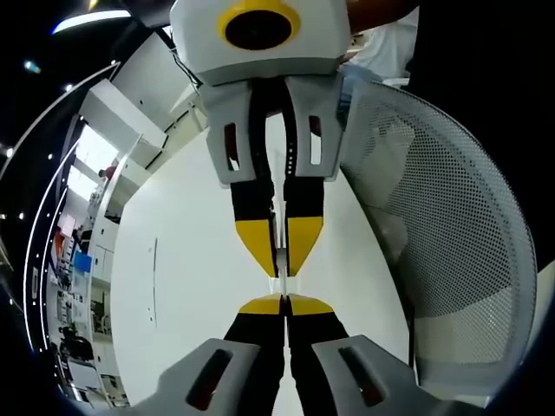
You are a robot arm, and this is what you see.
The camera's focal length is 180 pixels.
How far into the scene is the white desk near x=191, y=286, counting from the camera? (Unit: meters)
0.356

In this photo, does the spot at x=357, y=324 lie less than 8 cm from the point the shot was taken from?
Nope.

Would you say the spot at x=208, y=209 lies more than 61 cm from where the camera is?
Nope.

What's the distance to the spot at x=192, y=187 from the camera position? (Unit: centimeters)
52.3

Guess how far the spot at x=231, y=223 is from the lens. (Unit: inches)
15.1

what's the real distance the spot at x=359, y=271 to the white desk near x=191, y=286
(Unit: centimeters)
35.1

